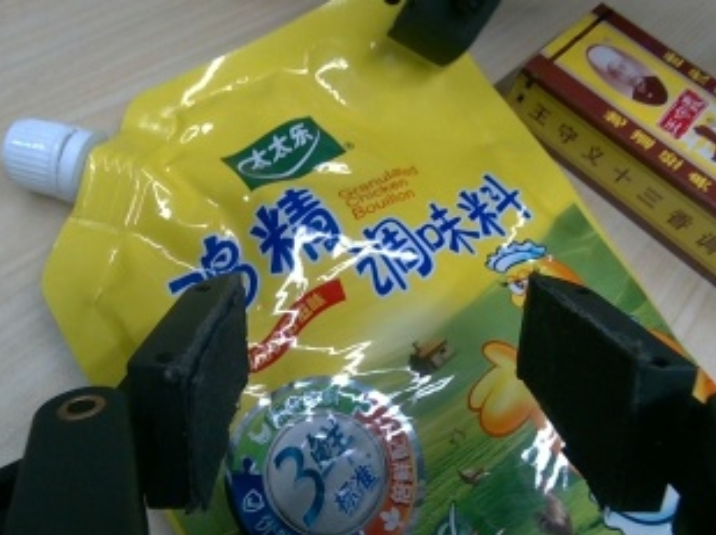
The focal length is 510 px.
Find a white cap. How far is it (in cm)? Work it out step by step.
Position in the image: (47, 158)
Edges: (3, 141), (82, 167)
Apparent size = √((82 - 3)² + (167 - 141)²) = 83 px
True size ≈ 2.1 cm
Depth = focal length · true size / apparent size = 510 · 2.1 / 83 = 12.9 cm
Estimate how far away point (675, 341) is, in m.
0.126
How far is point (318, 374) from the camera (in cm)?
11.9
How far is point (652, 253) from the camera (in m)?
0.175
